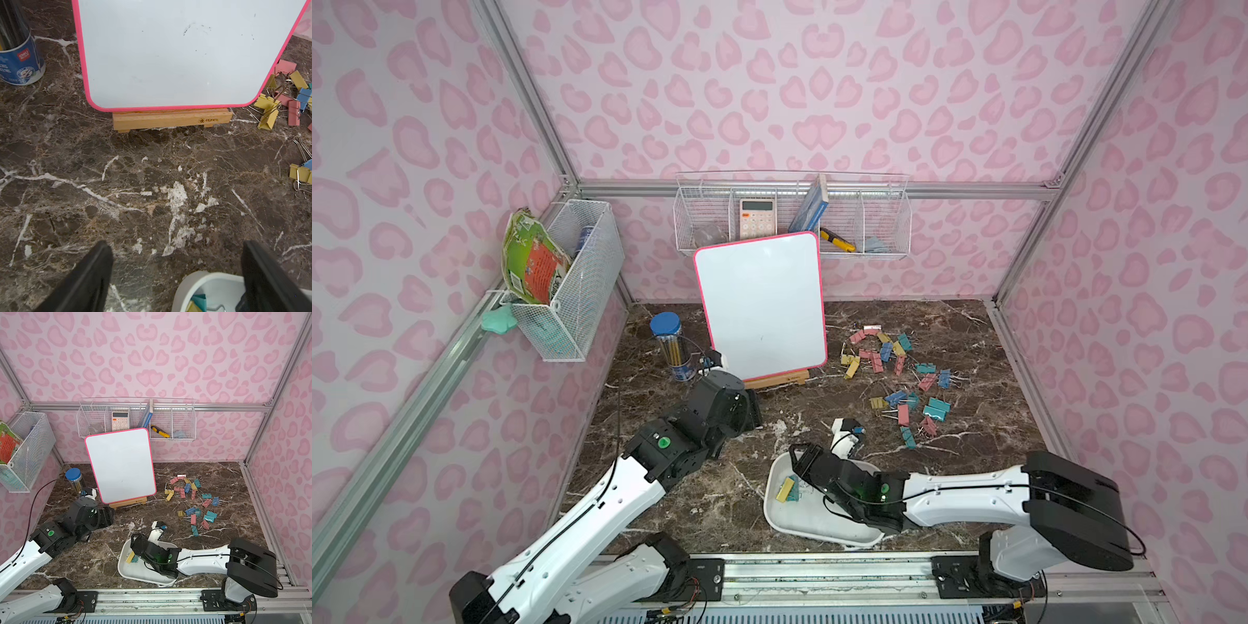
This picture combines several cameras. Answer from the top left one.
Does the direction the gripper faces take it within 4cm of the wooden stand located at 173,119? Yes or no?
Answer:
yes
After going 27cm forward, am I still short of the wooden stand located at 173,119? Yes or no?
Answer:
no
